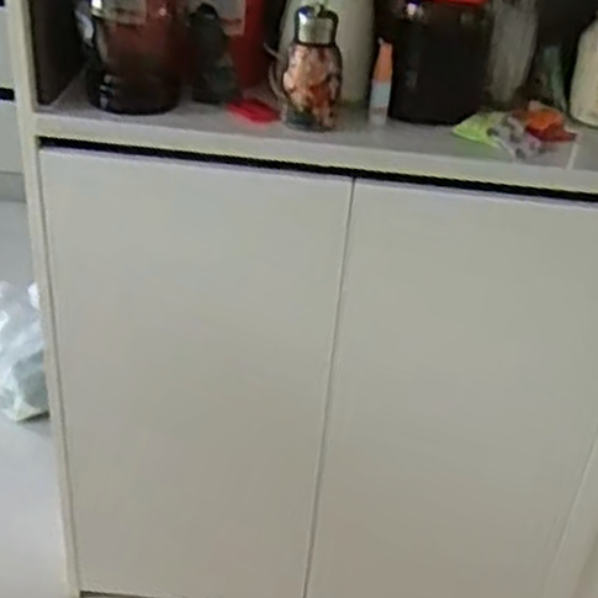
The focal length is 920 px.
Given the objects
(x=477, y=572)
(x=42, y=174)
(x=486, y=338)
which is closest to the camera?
(x=42, y=174)

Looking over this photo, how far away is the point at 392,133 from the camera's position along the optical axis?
4.004 ft

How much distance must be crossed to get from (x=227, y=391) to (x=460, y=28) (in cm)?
58.4

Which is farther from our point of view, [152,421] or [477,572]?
[477,572]

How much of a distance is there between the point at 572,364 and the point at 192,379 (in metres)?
0.55

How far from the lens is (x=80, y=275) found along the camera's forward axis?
126.5 centimetres

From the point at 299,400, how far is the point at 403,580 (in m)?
0.43

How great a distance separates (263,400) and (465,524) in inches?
16.73

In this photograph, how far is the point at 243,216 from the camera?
1244 millimetres

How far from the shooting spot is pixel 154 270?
1274mm

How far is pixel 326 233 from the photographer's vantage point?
1239 millimetres

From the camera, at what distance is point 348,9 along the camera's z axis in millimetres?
1216

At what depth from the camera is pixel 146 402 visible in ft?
4.48

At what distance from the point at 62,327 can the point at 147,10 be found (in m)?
0.43

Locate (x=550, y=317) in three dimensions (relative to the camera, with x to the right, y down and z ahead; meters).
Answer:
(0.360, 0.027, 1.322)

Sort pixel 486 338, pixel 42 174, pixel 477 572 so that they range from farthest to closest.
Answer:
pixel 477 572 → pixel 486 338 → pixel 42 174

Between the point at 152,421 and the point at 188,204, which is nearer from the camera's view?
the point at 188,204

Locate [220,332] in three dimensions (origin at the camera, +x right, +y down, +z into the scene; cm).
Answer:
(-11.1, 4.8, 130.0)

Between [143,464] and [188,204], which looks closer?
[188,204]

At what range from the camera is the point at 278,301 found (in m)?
1.27

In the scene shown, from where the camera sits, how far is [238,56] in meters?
1.27

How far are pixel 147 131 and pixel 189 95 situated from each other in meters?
0.07

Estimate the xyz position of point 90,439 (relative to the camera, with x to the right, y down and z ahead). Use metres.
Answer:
(-0.317, 0.214, 1.388)
